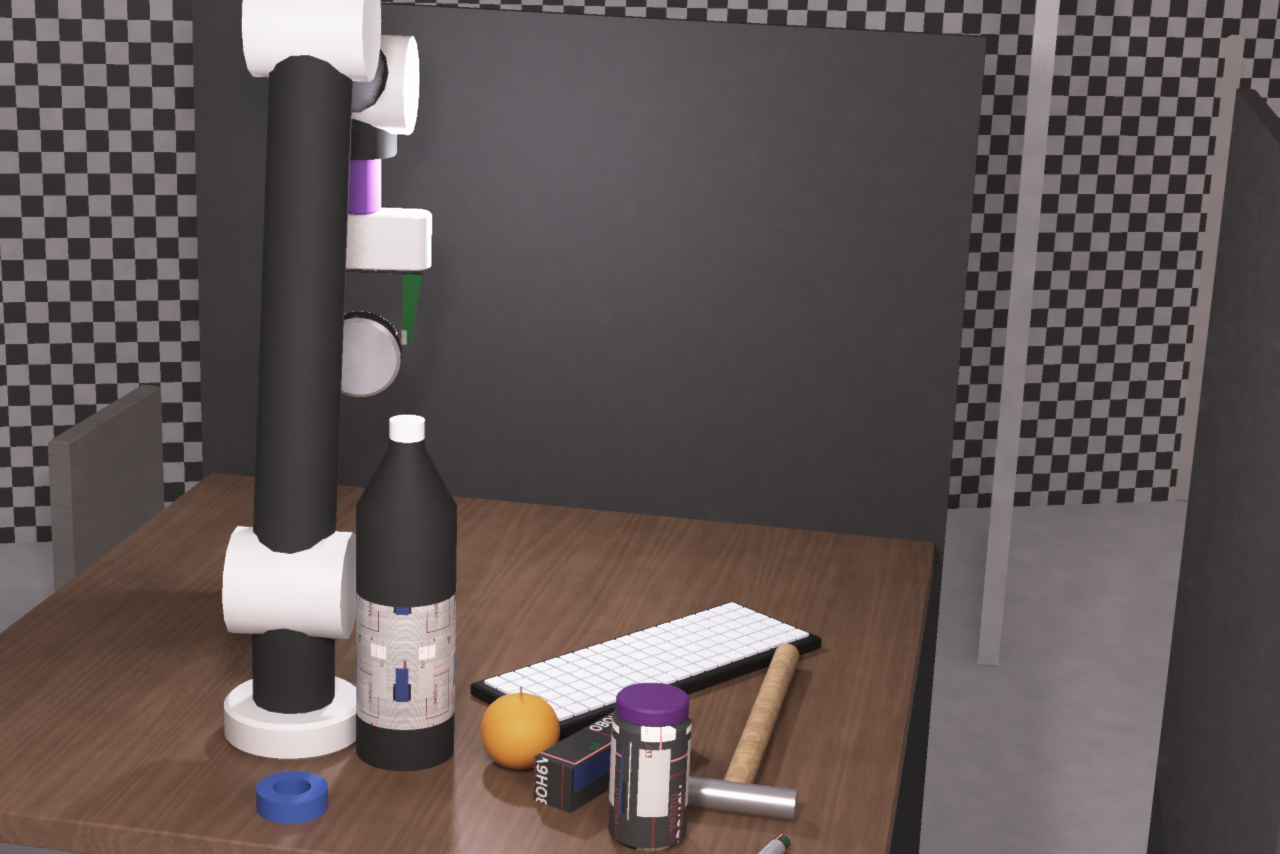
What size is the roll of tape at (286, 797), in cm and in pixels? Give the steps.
Physical span ≈ 5.9 cm
Edge pixels: (256, 797), (327, 797)
Span in pixels = 327 - 256 = 71 px
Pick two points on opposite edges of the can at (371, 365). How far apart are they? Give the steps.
Physical span ≈ 8.6 cm
Edge pixels: (370, 395), (373, 313)
Span in pixels = √((373 - 370)² + (395 - 313)²) = 82 px
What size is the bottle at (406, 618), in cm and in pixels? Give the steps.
Physical span ≈ 31.8 cm
Edge pixels: (406, 415), (406, 770)
Span in pixels = 770 - 415 = 355 px
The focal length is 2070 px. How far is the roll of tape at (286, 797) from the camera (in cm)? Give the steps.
Distance = focal length × physical span / span in pixels = 2070 × 5.9 / 71 = 172.0 cm
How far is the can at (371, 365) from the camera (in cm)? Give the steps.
Distance = focal length × physical span / span in pixels = 2070 × 8.6 / 82 = 217.1 cm
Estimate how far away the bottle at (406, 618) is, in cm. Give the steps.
Distance = focal length × physical span / span in pixels = 2070 × 31.8 / 355 = 185.4 cm
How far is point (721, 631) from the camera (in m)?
2.13
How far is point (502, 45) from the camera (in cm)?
241.0
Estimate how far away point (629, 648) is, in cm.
207.7
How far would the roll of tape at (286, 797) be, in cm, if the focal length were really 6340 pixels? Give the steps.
Distance = focal length × physical span / span in pixels = 6340 × 5.9 / 71 = 526.8 cm
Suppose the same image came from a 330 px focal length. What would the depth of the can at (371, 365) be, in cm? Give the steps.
Distance = focal length × physical span / span in pixels = 330 × 8.6 / 82 = 34.6 cm
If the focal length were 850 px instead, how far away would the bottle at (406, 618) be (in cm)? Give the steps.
Distance = focal length × physical span / span in pixels = 850 × 31.8 / 355 = 76.1 cm
